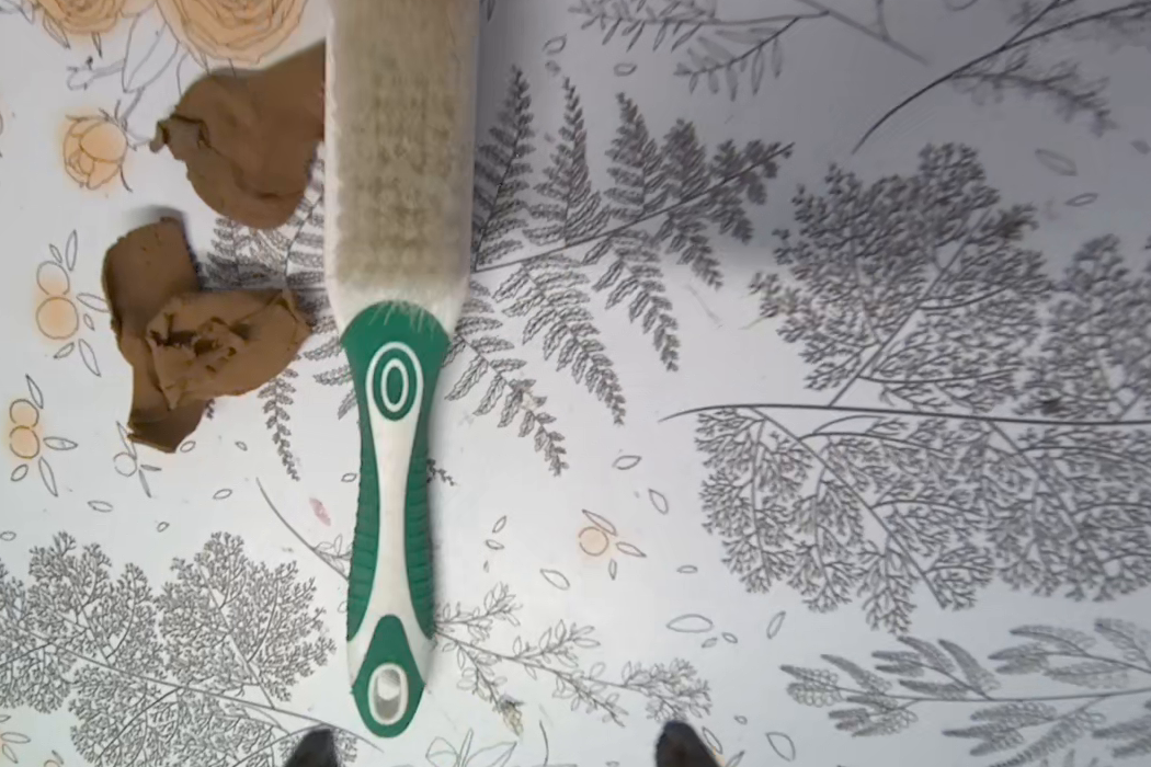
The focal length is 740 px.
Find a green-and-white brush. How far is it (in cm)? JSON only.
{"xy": [397, 231], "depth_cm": 16.6}
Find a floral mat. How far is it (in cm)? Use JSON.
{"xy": [1023, 26], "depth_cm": 15.6}
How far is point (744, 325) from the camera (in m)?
0.175
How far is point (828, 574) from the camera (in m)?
0.182
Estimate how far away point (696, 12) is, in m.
0.165
